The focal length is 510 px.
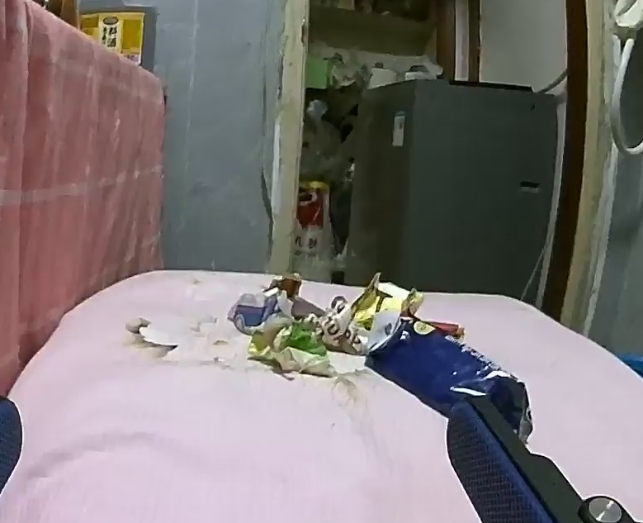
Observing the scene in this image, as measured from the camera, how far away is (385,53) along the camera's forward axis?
2.15m

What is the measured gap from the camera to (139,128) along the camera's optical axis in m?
0.62

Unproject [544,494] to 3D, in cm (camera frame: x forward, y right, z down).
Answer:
(7.4, 4.0, 3.9)

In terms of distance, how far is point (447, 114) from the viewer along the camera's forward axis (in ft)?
4.28

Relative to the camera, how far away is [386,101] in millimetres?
1473

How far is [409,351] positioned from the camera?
30.8 cm

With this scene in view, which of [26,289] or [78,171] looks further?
[78,171]

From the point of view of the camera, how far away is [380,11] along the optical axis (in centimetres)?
208.7

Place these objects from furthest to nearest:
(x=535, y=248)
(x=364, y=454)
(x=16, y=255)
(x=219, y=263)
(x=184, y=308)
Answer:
(x=535, y=248) > (x=219, y=263) > (x=184, y=308) > (x=16, y=255) > (x=364, y=454)

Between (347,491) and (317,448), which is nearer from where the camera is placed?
(347,491)

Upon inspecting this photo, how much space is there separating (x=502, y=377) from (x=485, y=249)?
1215 millimetres

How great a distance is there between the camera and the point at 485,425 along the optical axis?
99 mm

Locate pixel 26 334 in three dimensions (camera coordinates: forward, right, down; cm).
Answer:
(33.9, -22.4, 5.8)

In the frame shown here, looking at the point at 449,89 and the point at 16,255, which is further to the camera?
the point at 449,89

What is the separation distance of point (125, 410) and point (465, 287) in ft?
4.25

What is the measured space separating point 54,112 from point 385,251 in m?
1.23

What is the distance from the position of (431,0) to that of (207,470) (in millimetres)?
2346

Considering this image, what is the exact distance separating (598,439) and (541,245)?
1.30m

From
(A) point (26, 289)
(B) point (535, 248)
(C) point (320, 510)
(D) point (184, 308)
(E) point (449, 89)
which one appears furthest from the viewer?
(B) point (535, 248)

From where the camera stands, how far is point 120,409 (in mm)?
245

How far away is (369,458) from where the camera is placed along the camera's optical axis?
0.23m

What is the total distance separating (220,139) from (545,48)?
1.20 m

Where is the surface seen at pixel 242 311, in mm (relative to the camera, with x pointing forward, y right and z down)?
(390, -61, 39)
